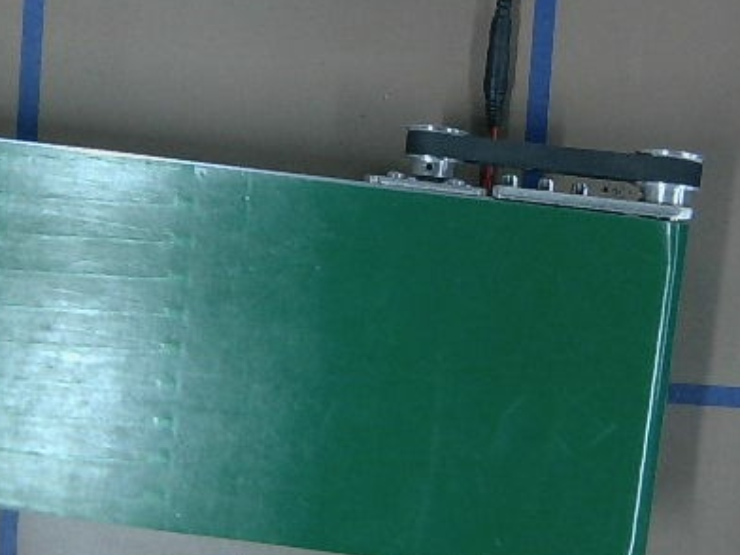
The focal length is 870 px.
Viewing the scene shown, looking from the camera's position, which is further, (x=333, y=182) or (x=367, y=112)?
(x=367, y=112)

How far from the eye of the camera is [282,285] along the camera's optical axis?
35.9 cm

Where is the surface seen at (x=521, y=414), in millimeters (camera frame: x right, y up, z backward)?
(62, -55, -352)

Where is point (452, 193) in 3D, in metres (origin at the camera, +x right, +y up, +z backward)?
(0.033, 0.034, -0.346)

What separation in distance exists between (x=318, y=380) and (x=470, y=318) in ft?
0.222

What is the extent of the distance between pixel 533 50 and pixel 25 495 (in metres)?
0.296

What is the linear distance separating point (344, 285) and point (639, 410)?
129mm

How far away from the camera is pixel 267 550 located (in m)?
0.437

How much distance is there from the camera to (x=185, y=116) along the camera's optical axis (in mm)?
424

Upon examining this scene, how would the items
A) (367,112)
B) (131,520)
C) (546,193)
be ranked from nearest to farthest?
(546,193) → (131,520) → (367,112)

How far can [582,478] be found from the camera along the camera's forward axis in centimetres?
35.1

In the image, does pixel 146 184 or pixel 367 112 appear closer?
pixel 146 184

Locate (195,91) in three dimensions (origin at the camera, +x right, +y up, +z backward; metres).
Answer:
(-0.083, 0.089, -0.422)

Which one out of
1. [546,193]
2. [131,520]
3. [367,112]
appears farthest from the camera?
[367,112]

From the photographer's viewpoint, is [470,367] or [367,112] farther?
[367,112]

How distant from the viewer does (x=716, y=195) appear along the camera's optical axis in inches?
15.79

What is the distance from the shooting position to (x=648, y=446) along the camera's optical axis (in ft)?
1.139

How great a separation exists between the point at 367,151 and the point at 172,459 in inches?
6.42

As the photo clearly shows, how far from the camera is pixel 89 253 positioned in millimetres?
367

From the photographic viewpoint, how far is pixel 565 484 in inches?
13.85

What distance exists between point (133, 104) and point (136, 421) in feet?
0.504

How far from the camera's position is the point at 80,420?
0.374 metres

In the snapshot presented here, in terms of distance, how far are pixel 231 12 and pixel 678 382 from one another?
10.90 inches
